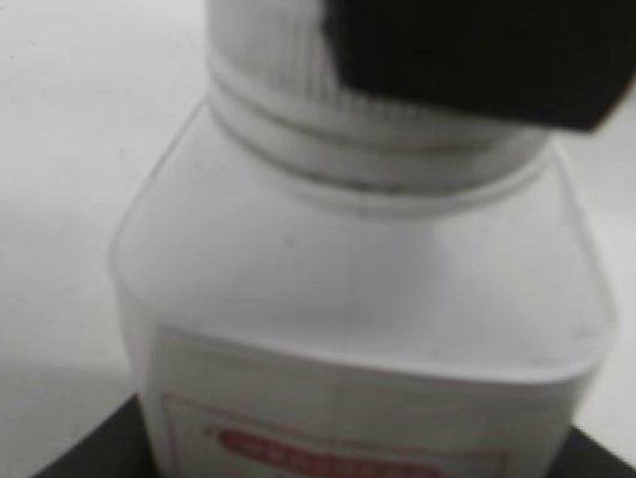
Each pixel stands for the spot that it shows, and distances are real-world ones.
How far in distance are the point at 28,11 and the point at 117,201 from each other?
192 mm

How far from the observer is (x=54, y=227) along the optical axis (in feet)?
0.646

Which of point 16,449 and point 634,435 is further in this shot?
point 634,435

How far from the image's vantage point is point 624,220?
0.239 metres

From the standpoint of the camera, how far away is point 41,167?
22.2 centimetres

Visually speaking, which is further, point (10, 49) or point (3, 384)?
point (10, 49)

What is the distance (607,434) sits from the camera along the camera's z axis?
15.8 cm

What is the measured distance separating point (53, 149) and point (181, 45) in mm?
120

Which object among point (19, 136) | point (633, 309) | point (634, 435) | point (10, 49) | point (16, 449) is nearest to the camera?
point (16, 449)

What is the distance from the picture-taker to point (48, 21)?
327mm

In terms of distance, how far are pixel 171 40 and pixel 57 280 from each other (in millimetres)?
193

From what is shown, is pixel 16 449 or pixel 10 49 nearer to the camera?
pixel 16 449

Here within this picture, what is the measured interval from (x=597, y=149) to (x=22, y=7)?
321 mm

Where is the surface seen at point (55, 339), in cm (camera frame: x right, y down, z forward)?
(-7.1, 2.7, 16.3)

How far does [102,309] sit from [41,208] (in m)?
0.055

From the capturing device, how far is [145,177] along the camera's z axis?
0.739 ft

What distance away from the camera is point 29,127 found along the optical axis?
0.794ft

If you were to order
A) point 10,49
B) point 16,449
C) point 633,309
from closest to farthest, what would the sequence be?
1. point 16,449
2. point 633,309
3. point 10,49

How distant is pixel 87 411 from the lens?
0.482 ft

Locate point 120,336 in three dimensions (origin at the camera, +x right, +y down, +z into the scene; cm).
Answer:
(-5.5, 2.7, 16.6)

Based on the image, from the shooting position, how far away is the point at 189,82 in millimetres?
291

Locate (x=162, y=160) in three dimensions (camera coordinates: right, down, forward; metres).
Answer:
(-0.062, -0.031, 0.234)

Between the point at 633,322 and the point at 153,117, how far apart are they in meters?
0.204
